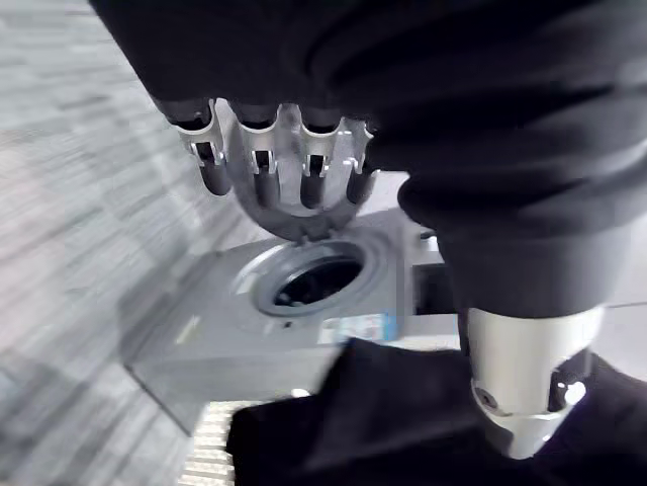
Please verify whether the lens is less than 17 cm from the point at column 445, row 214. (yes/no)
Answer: yes
